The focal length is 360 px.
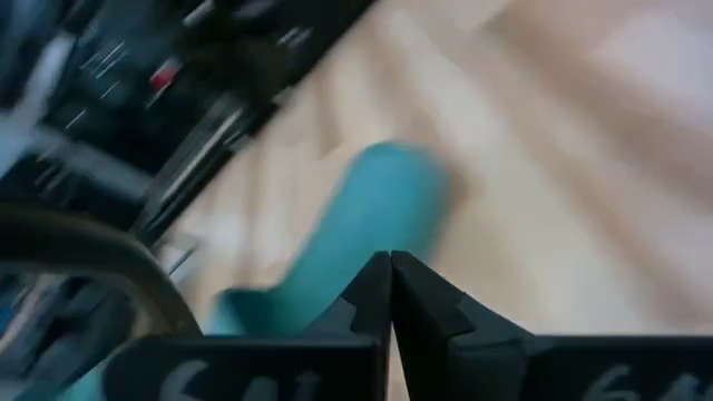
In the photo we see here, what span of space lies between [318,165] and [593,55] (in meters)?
0.242

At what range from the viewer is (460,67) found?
267 millimetres

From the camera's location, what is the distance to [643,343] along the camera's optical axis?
1.36 inches

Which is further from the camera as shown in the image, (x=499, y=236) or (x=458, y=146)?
(x=458, y=146)

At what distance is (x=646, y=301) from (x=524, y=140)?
9.8cm

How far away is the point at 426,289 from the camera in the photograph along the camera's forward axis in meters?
0.075

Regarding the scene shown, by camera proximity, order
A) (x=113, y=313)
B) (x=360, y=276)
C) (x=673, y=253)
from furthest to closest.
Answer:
(x=113, y=313), (x=673, y=253), (x=360, y=276)

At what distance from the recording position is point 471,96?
0.793 ft

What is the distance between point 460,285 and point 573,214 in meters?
0.061

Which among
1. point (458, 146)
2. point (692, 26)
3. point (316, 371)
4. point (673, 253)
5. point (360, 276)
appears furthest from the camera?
point (458, 146)

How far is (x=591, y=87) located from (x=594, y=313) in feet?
0.371

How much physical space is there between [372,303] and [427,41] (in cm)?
30.6

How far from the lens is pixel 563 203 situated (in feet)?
0.532

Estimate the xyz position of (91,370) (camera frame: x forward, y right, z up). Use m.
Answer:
(0.336, -0.252, -0.156)

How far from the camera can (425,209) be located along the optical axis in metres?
0.215

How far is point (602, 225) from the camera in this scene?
146mm

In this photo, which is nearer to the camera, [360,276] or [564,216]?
[360,276]

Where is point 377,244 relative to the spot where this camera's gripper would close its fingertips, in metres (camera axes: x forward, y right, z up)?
(0.116, 0.001, -0.006)

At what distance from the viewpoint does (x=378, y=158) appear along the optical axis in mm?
247

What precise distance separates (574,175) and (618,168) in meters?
0.017

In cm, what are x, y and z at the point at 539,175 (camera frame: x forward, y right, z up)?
(17.7, 8.9, 1.4)

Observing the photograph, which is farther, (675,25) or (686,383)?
(675,25)

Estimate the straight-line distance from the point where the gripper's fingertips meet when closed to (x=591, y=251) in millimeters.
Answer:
91

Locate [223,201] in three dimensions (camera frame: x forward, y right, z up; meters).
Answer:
(0.528, -0.198, 0.005)

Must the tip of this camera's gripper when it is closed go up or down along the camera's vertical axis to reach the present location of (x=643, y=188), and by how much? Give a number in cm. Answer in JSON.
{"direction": "up", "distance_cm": 2.5}

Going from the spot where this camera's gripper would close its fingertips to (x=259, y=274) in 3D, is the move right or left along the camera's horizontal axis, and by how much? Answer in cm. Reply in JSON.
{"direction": "left", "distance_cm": 10.4}

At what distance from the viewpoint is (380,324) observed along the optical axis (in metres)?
0.062
